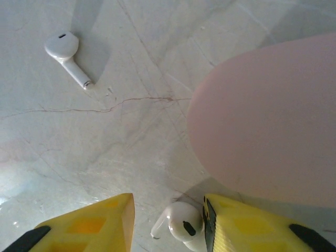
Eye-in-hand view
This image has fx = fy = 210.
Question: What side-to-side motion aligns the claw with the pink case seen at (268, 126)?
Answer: 24 millimetres right

